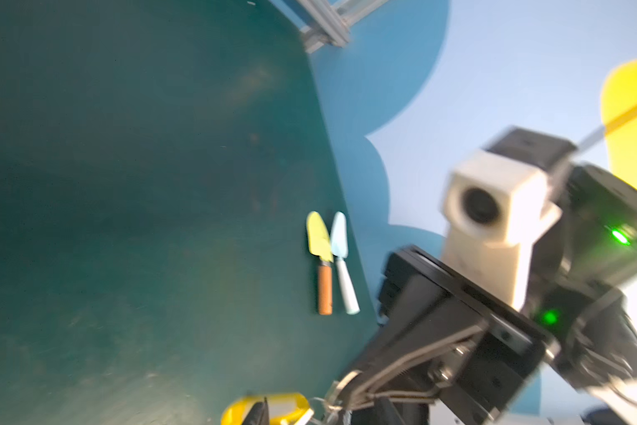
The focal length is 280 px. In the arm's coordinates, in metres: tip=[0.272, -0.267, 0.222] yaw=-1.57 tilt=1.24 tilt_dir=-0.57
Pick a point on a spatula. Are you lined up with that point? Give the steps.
Spatula: pixel (317, 229)
Spot straight below the gripper: (66, 404)
Offset right in the image ~ 0.287 m
Offset up in the image ~ 0.256 m
Image right, in the arm's axes = (cos(yaw), sin(yaw)) = (cos(-1.57), sin(-1.57)) = (0.001, -1.000)
Image up, in the arm's axes = (-sin(yaw), cos(yaw)) = (1.000, 0.001)
Move = offset right * image right + offset up * image up = 0.287 * (0.001, -1.000) + 0.256 * (1.000, 0.001) = (0.256, -0.287) m
Goal = tip + move = (0.272, -0.267) + (0.256, -0.287) = (0.528, -0.554) m
Length of the move = sqrt(0.256**2 + (-0.287)**2) = 0.385 m
Lined up (within 0.02 m)? 0.385 >= 0.02, so no
